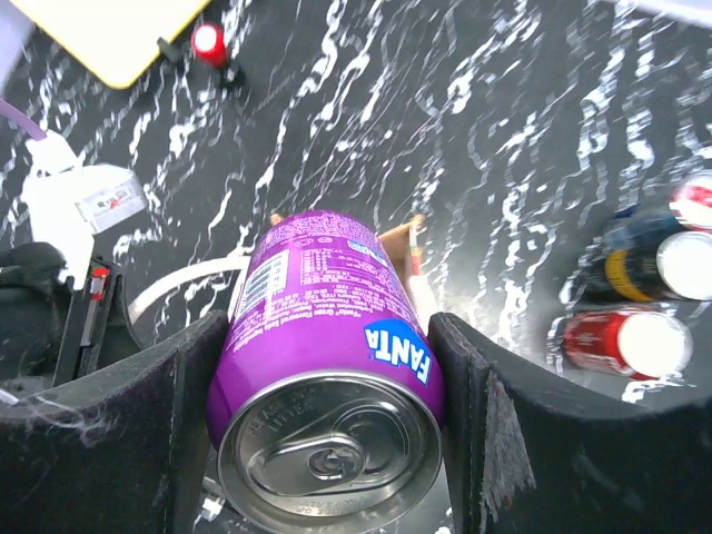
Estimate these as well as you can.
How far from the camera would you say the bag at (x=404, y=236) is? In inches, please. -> Around 14.4 inches.
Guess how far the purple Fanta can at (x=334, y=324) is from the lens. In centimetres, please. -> The camera is 10.6 centimetres from the purple Fanta can at (x=334, y=324).
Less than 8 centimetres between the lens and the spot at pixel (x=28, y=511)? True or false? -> True.
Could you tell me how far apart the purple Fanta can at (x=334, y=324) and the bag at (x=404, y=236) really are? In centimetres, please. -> 26.8 centimetres or so.
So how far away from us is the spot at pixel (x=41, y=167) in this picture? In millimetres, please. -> Its depth is about 550 millimetres.
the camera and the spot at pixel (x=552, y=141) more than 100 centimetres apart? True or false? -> False.
